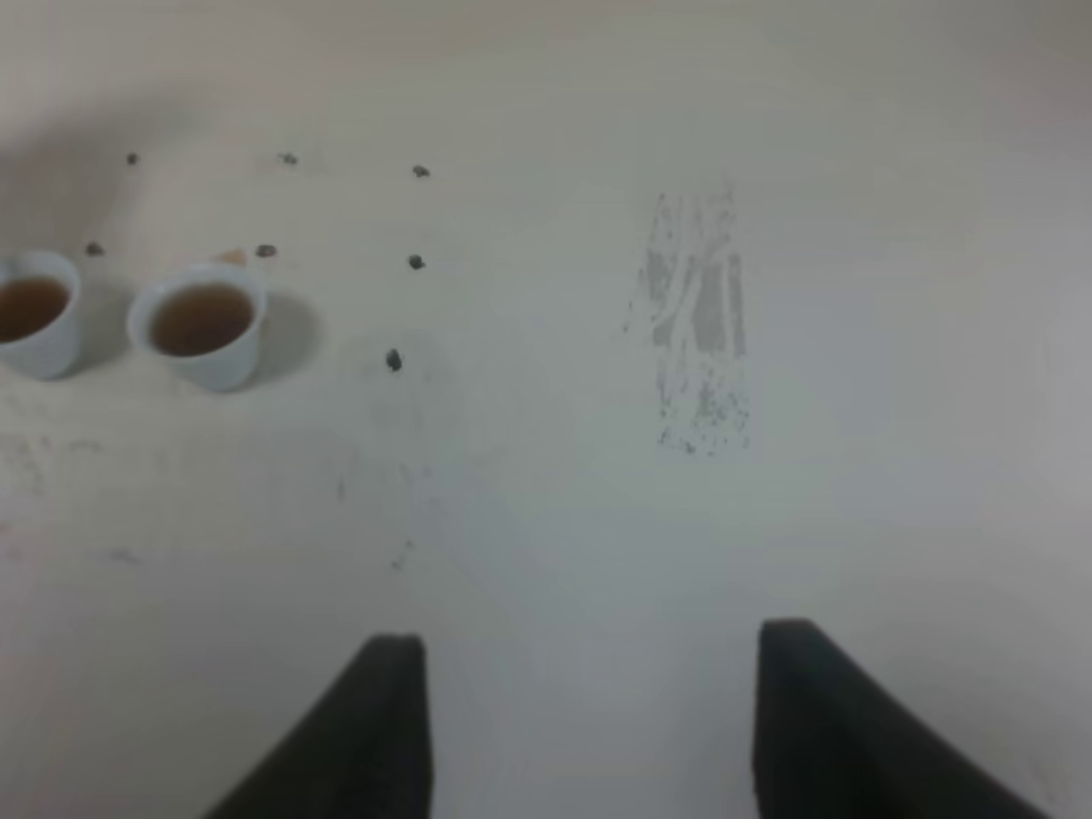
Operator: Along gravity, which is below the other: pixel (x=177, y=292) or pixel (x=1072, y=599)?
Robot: Pixel (x=1072, y=599)
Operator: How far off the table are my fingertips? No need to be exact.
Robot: 24 cm
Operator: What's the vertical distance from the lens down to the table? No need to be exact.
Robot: 36 cm
